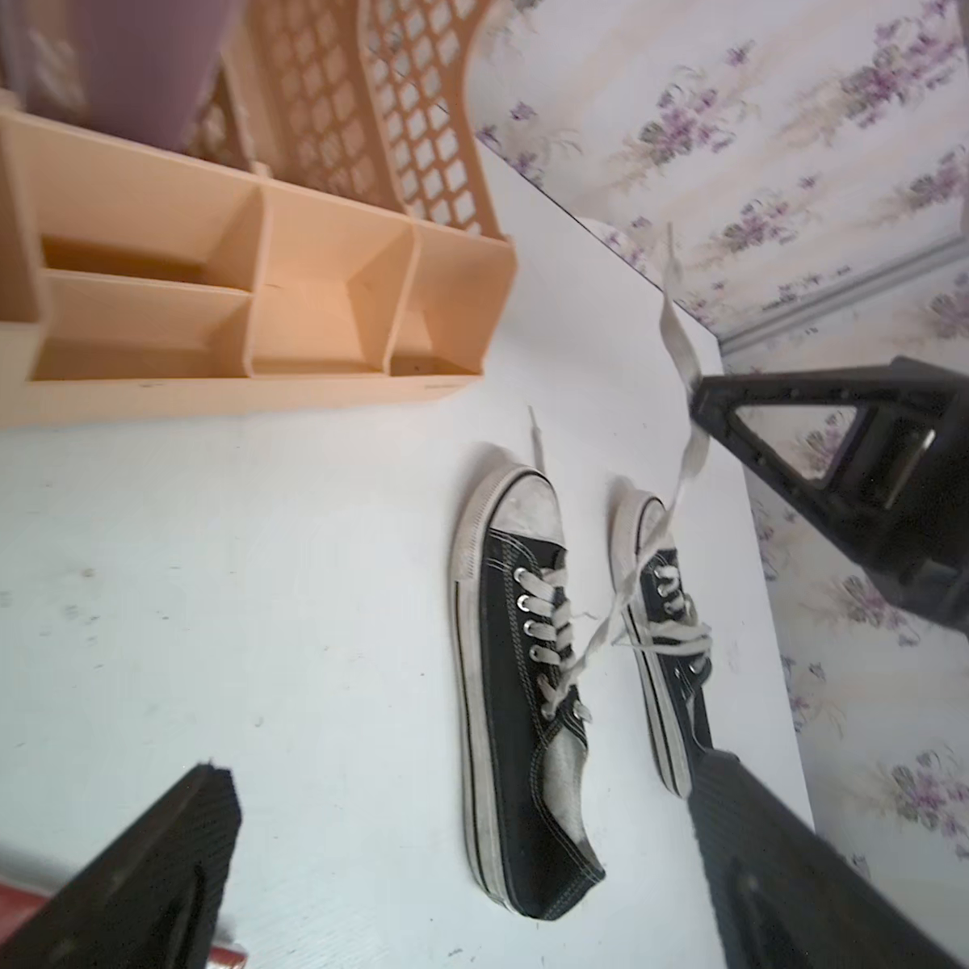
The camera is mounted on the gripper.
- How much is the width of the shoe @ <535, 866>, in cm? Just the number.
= 7.2
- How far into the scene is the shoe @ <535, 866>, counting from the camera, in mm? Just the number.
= 311
